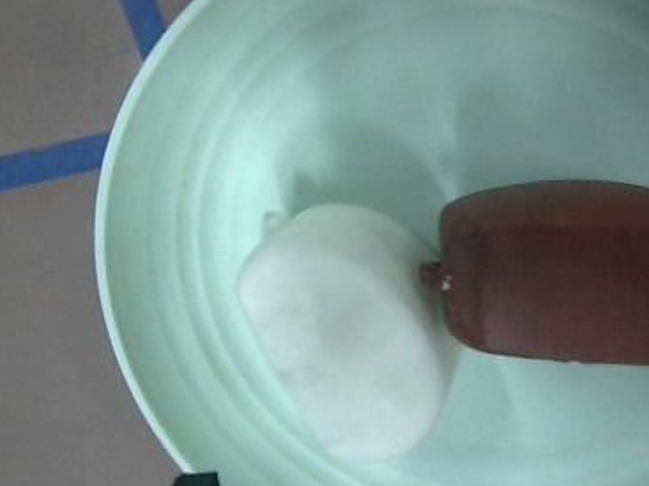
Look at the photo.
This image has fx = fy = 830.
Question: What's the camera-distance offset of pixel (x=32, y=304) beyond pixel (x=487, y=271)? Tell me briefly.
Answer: 3.8in.

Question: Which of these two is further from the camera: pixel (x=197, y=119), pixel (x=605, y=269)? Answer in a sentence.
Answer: Pixel (x=197, y=119) is the farther one.

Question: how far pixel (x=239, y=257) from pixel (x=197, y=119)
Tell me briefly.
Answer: roughly 1.7in

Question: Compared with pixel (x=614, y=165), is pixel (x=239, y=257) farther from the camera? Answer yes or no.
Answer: Yes.

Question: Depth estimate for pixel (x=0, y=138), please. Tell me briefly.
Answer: 9.9in from the camera.

